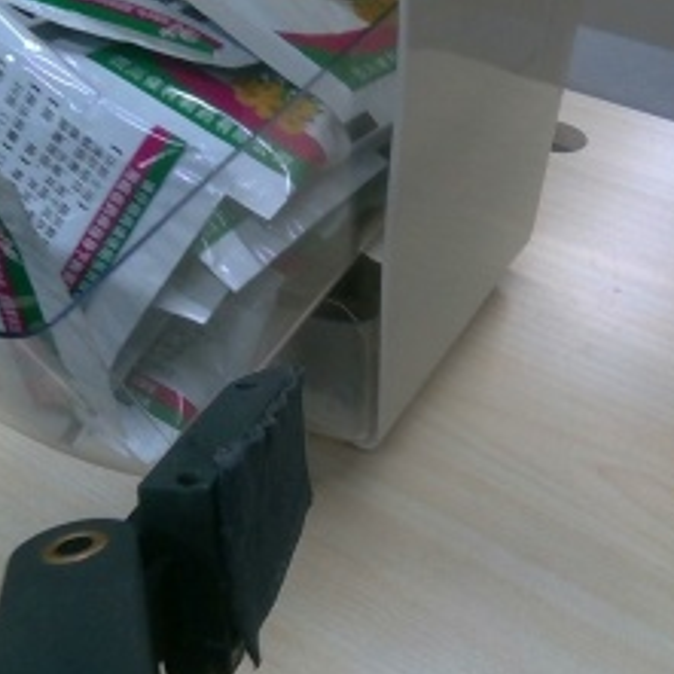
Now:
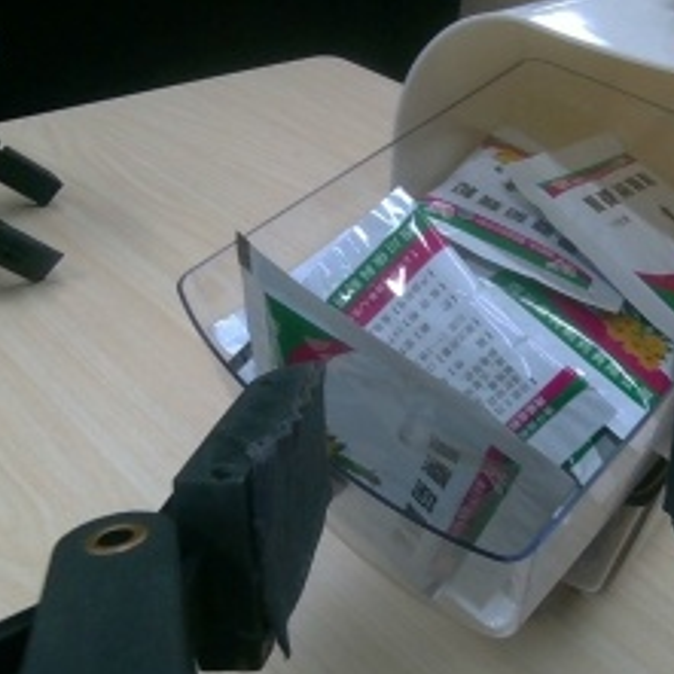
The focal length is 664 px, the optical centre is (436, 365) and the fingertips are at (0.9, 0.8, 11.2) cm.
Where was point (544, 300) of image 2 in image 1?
[157, 71]
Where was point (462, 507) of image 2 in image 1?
out of view
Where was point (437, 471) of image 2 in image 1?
out of view
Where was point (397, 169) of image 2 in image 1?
out of view
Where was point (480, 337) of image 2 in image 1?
[44, 106]
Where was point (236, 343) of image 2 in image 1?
out of view
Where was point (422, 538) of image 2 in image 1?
out of view
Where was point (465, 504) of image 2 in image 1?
out of view
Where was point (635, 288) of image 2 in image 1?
[275, 48]
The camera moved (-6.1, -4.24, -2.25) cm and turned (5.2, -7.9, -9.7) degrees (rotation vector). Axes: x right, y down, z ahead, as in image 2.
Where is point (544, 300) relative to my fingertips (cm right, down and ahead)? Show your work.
In image 1: (157, 71)
Lens distortion: small
With the camera's turn undone = (157, 71) rotated by (-5.2, 7.9, 9.7) degrees = (311, 119)
Shift in x = 311 − 544 = -233 px
Pixels from centre = 311 − 436 = -125 px
Depth = (focal length × move right − pixels from centre × move ahead) ÷ shift = (664 × (-6.1) − (-125) × (-2.25)) ÷ (-233) = (-4050.4 − 281.25) ÷ (-233) = -4331.65 ÷ (-233) = 18.6 cm
Right of the camera = (x − centre x) × depth ÷ focal length = (544 − 436) × 18.6 ÷ 664 = 3.0 cm
Down from the camera = (y − centre y) × depth ÷ focal length = (300 − 365) × 18.6 ÷ 664 = -1.8 cm
From the fingertips = (right, down, depth) − fingertips = (3.0, -1.8, 18.6) − (0.9, 0.8, 11.2) = (2.1, -2.6, 7.4) cm
Between the fingers? no
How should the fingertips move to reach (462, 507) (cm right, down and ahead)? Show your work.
In image 1: out of view, so can't triangulate
Depth by eye ≈ 14.3 cm
Right of the camera = (x − centre x) × depth ÷ focal length = (462 − 436) × 14.3 ÷ 664 = 0.6 cm
Down from the camera = (y − centre y) × depth ÷ focal length = (507 − 365) × 14.3 ÷ 664 = 3.1 cm
From the fingertips = (right, down, depth) − fingertips = (0.6, 3.1, 14.3) − (0.9, 0.8, 11.2) = (-0.3, 2.3, 3.1) cm
Between the fingers? no
